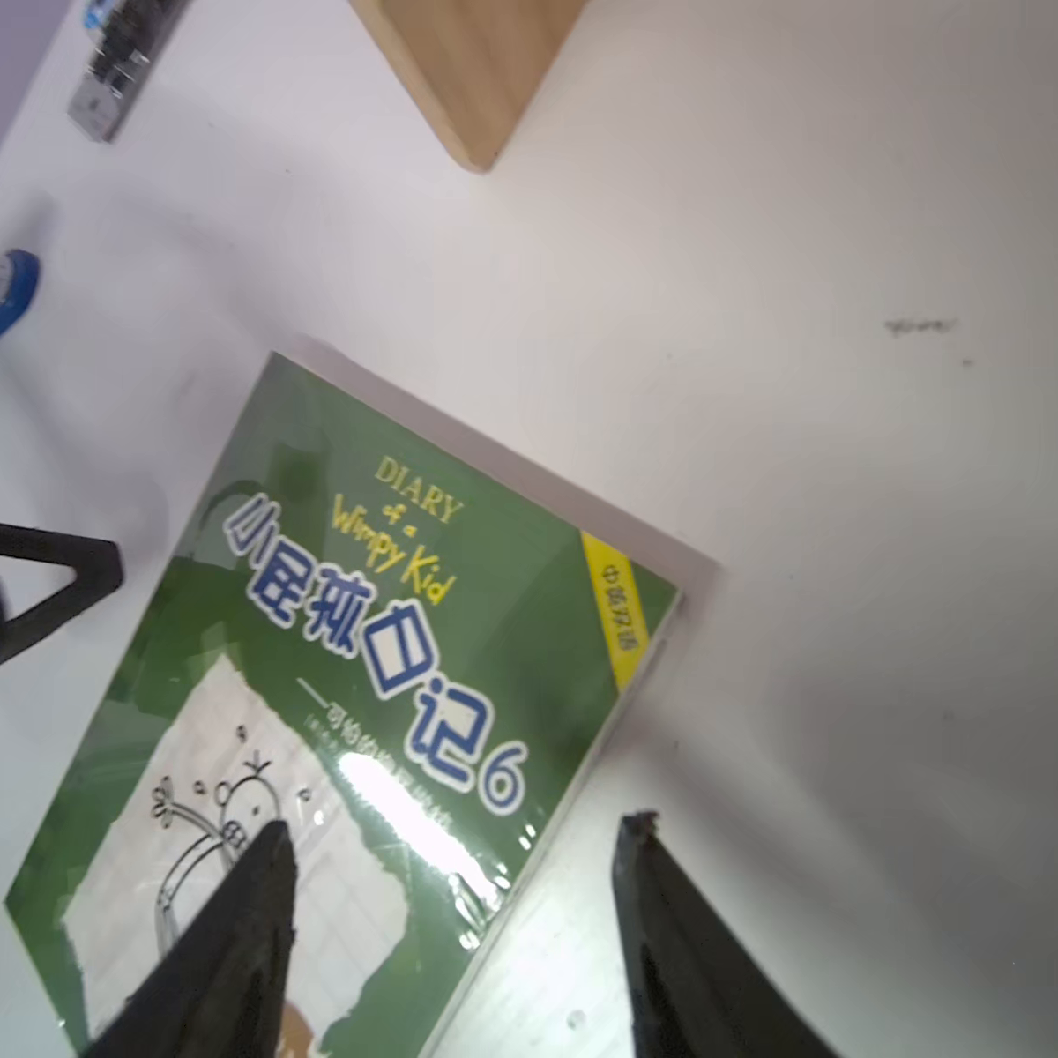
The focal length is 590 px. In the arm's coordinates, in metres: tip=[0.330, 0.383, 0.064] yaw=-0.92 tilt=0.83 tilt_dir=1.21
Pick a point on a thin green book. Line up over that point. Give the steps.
Thin green book: at (394, 641)
Going straight down, the gripper lands at: (554, 798)
Gap right in the picture ~ -0.044 m
Gap up in the picture ~ 0.033 m
Picture right, in the arm's axes = (cos(yaw), sin(yaw)) = (cos(-0.92), sin(-0.92)) = (0.606, -0.796)
Picture up, in the arm's axes = (-sin(yaw), cos(yaw)) = (0.796, 0.606)
Move = gap right * picture right + gap up * picture up = -0.044 * (0.606, -0.796) + 0.033 * (0.796, 0.606) = (0.000, 0.055) m
Goal = tip + move = (0.330, 0.383) + (0.000, 0.055) = (0.330, 0.438) m
Distance to move = sqrt(0.000**2 + 0.055**2) = 0.055 m
Already lined up (within 0.02 m)? 0.055 >= 0.02, so no
